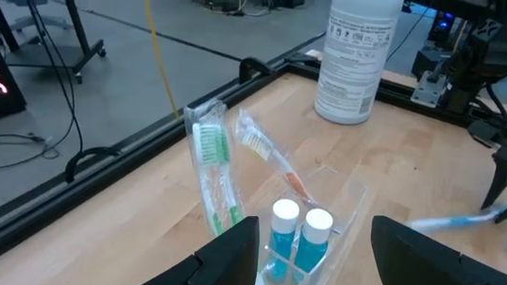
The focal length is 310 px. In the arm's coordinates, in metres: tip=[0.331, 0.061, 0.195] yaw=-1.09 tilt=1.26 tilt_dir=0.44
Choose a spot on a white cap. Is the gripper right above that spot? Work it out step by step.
White cap: at (319, 220)
Going straight down, the gripper lands: below the image
Offset right in the image: about 0.028 m
Offset up in the image: about 0.093 m
Image right, in the arm's axes = (cos(yaw), sin(yaw)) = (cos(-1.09), sin(-1.09)) = (0.462, -0.887)
Image up, in the arm's axes = (-sin(yaw), cos(yaw)) = (0.887, 0.462)
Move = offset right * image right + offset up * image up = 0.028 * (0.462, -0.887) + 0.093 * (0.887, 0.462) = (0.095, 0.018) m
Goal = tip + move = (0.331, 0.061) + (0.095, 0.018) = (0.426, 0.079) m
Distance to move = sqrt(0.095^2 + 0.018^2) = 0.097 m
Lined up (within 0.02 m)? 0.097 >= 0.02, so no
